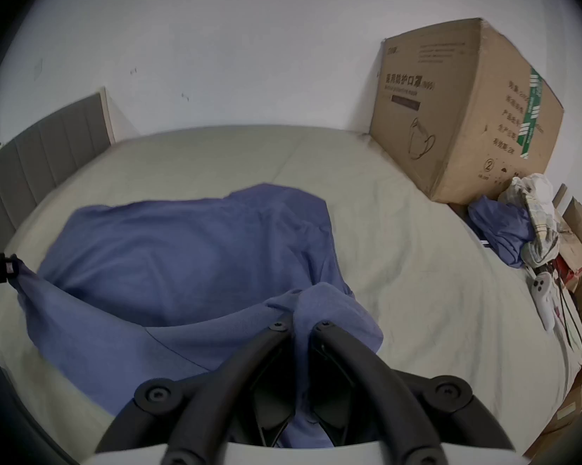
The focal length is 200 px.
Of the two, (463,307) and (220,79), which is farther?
(220,79)

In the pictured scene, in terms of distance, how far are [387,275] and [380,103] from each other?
809mm

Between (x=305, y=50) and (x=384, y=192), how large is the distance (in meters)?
0.743

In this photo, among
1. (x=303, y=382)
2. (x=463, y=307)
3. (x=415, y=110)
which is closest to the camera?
(x=303, y=382)

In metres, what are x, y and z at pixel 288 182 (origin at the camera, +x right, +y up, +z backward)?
(-0.007, 0.107, -0.422)

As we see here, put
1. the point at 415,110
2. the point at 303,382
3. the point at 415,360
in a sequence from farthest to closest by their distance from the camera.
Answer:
the point at 415,110
the point at 415,360
the point at 303,382

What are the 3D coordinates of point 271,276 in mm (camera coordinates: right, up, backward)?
(-23, -51, -229)

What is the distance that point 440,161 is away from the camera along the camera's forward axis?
0.381 metres

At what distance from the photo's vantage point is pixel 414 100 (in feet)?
1.476

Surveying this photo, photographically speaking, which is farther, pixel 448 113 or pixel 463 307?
pixel 448 113

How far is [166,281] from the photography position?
0.225 m

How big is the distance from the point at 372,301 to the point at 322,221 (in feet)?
0.467

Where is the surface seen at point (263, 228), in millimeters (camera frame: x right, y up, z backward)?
(-39, 6, -280)

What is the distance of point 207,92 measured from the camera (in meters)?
0.752

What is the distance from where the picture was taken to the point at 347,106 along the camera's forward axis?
0.798 metres

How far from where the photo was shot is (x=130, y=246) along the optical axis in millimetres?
261

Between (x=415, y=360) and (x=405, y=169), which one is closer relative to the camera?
(x=415, y=360)

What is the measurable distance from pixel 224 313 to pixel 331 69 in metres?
0.973

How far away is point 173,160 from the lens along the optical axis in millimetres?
527

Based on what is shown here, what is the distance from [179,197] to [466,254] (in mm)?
582

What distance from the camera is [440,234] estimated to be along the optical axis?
0.323m

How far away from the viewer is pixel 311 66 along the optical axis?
67.7cm

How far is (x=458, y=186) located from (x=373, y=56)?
0.718 metres
